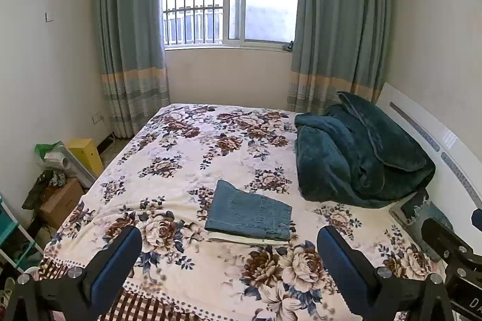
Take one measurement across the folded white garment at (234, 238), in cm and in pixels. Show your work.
Physical size ≈ 32.6 cm
Edge pixels: (207, 235), (285, 245)
Size in pixels = √((285 - 207)² + (245 - 235)²) = 79 px
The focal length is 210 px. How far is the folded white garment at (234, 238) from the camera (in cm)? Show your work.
Depth = focal length · physical size / size in pixels = 210 · 32.6 / 79 = 86.7 cm
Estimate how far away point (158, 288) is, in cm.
65.8
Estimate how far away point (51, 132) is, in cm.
157.0
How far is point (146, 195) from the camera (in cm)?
104.8
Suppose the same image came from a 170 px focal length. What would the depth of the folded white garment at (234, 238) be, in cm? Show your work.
Depth = focal length · physical size / size in pixels = 170 · 32.6 / 79 = 70.2 cm
